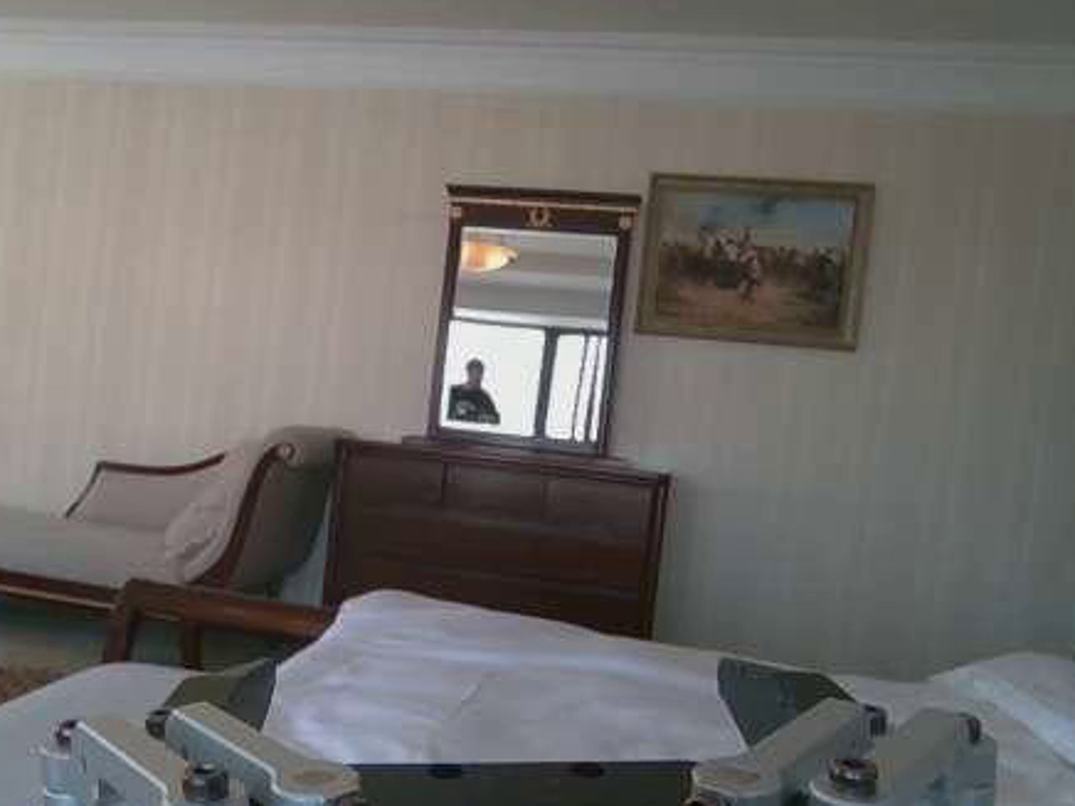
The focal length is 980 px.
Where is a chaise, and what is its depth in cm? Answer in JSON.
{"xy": [230, 518], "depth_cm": 323.4}
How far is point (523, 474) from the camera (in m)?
3.276
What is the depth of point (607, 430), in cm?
367.1
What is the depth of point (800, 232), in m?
3.523
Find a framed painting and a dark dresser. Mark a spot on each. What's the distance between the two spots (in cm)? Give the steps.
Framed painting: pixel (750, 260), depth ≈ 356.0 cm
Dark dresser: pixel (494, 528), depth ≈ 329.6 cm
Offset in the image plane ≈ 135.8 cm
Depth offset = 356.0 - 329.6 = 26.4 cm
Total distance = sqrt(offset in the image plane^2 + depth offset^2) = sqrt(135.8^2 + 26.4^2) = 138.3 cm
